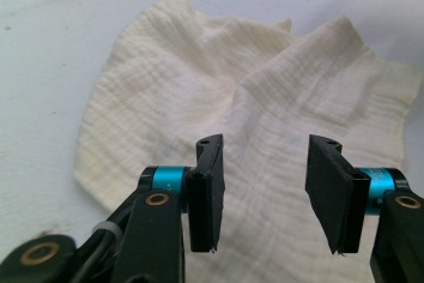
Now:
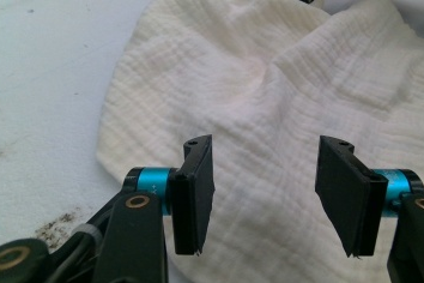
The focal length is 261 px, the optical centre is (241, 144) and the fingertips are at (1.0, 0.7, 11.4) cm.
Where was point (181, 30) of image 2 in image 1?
[156, 52]
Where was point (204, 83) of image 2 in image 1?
[177, 103]
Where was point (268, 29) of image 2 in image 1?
[240, 50]
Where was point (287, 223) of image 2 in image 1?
[249, 234]
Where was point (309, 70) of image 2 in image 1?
[275, 90]
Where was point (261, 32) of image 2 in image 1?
[233, 53]
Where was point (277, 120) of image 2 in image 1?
[243, 139]
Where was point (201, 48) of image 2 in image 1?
[175, 69]
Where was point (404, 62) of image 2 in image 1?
[362, 82]
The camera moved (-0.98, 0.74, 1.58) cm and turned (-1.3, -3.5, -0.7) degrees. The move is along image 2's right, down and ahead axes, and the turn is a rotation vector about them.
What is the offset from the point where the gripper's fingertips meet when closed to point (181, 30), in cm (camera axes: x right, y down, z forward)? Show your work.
Same point in image 1: (156, 52)
Lens distortion: small
Corrected for the turn = (156, 52) rotated by (1.3, 3.5, 0.7) degrees = (174, 46)
Shift in y = 46 - 30 = 16 px
Pixels from centre = 46 - 144 = -98 px
Depth = (focal length * move down - pixels from centre * move ahead) / shift = (261 * 0.74 - (-98) * 1.58) / 16 = (193.14 - (-154.84)) / 16 = 347.98 / 16 = 21.7 cm
Right of the camera = (x - centre x) * depth / focal length = (181 - 241) * 21.7 / 261 = -5.0 cm
Down from the camera = (y - centre y) * depth / focal length = (30 - 144) * 21.7 / 261 = -9.5 cm
From the fingertips = (right, down, depth) - fingertips = (-5.0, -9.5, 21.7) - (1.0, 0.7, 11.4) = (-6.0, -10.2, 10.3) cm
Would closing now pinch that exact spot? no
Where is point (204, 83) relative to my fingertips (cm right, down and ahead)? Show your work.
Same point in image 1: (177, 103)
Lens distortion: small
Corrected for the turn = (177, 103) rotated by (1.3, 3.5, 0.7) degrees = (194, 97)
Shift in y = 97 - 83 = 14 px
Pixels from centre = 97 - 144 = -47 px
Depth = (focal length * move down - pixels from centre * move ahead) / shift = (261 * 0.74 - (-47) * 1.58) / 14 = (193.14 - (-74.26)) / 14 = 267.4 / 14 = 19.1 cm
Right of the camera = (x - centre x) * depth / focal length = (204 - 241) * 19.1 / 261 = -2.7 cm
Down from the camera = (y - centre y) * depth / focal length = (83 - 144) * 19.1 / 261 = -4.5 cm
From the fingertips = (right, down, depth) - fingertips = (-2.7, -4.5, 19.1) - (1.0, 0.7, 11.4) = (-3.7, -5.2, 7.7) cm
Would closing now pinch that exact spot? no
